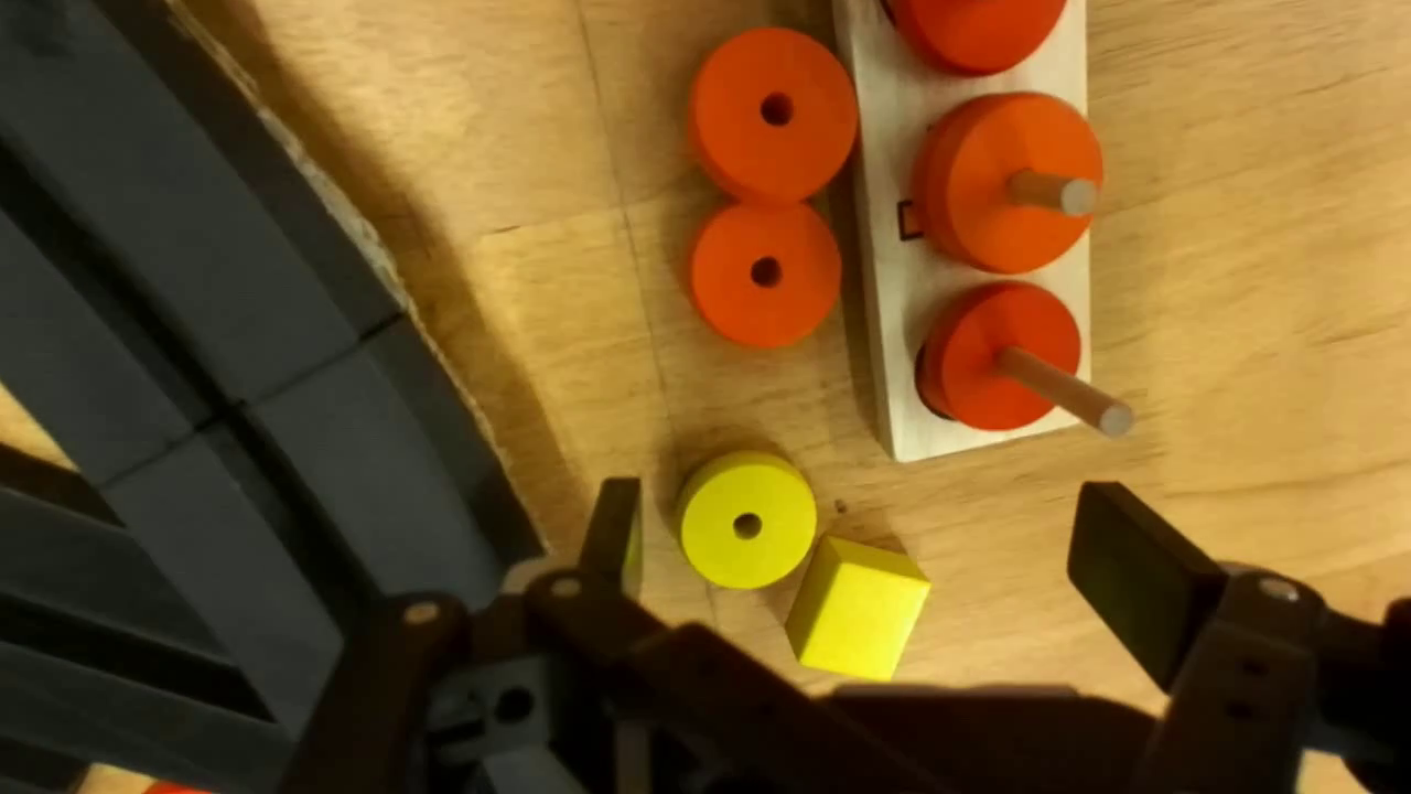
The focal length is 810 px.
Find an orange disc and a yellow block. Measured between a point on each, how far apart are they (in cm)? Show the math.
Orange disc: pixel (772, 92), depth: about 17.3 cm
Yellow block: pixel (864, 588), depth: about 21.2 cm
Offset across the image: about 11.8 cm
Depth offset = 21.2 - 17.3 = 3.9 cm
Total distance = sqrt(offset across the image^2 + depth offset^2) = sqrt(11.8^2 + 3.9^2) = 12.4 cm
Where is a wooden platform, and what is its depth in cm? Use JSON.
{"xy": [908, 95], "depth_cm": 17.9}
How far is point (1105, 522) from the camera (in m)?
0.148
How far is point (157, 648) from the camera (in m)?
0.196
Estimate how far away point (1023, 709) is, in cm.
9.3
